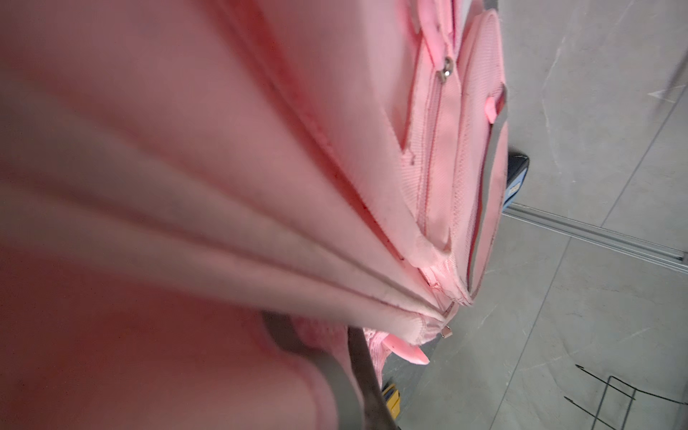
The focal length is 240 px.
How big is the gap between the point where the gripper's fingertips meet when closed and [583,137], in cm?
64.8

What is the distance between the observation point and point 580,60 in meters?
0.385

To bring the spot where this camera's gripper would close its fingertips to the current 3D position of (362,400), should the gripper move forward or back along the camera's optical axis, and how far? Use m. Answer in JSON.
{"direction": "back", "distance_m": 0.030}

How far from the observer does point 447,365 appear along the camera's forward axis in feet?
2.385

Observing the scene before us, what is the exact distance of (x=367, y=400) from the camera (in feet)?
0.209

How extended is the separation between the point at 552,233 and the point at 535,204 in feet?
0.332

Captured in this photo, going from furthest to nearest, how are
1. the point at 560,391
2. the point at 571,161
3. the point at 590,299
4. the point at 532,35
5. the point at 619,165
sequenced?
the point at 590,299 > the point at 560,391 > the point at 571,161 > the point at 619,165 > the point at 532,35

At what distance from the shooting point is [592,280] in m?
0.650

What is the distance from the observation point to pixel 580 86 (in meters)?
0.415

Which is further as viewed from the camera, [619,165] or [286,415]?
[619,165]

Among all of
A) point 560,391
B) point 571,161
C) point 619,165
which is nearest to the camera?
point 619,165

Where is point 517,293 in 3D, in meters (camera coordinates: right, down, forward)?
(0.523, 0.250, 0.721)

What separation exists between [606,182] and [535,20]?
399mm

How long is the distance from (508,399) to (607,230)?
505 millimetres

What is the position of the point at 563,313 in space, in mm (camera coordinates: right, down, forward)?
(597, 277, 651)

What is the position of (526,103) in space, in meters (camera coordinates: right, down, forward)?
(0.376, -0.194, 0.492)

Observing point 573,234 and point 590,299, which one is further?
point 573,234

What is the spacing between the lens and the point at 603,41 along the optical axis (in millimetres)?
352

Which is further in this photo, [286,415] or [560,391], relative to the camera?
[560,391]

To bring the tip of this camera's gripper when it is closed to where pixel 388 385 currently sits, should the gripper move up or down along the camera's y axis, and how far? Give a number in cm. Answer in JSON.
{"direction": "down", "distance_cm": 31.4}

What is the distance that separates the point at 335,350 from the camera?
64mm

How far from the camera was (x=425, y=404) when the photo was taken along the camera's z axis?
710mm

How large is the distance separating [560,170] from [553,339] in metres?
0.418

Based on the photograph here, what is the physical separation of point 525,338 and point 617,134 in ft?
1.698

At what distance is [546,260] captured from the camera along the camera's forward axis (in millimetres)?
721

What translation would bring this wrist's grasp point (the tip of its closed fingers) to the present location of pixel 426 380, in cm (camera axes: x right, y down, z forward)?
(25.6, 45.0, 64.1)

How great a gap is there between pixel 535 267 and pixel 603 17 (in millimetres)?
617
